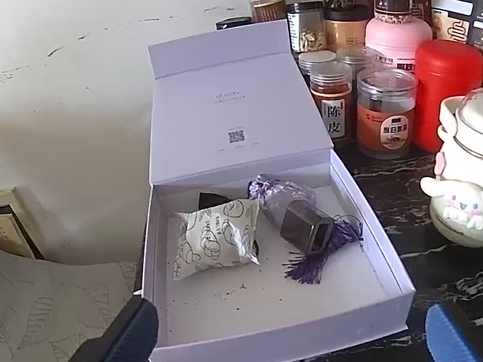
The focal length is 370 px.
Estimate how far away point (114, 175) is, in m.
0.748
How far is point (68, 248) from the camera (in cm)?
85.1
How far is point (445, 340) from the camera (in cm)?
9.6
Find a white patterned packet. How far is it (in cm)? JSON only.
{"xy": [211, 242], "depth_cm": 35.6}
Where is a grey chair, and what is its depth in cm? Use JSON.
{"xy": [37, 299], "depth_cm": 67.9}
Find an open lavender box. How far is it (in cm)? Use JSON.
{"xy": [287, 336], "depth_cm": 27.5}
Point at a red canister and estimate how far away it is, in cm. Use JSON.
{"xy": [451, 76], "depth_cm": 44.6}
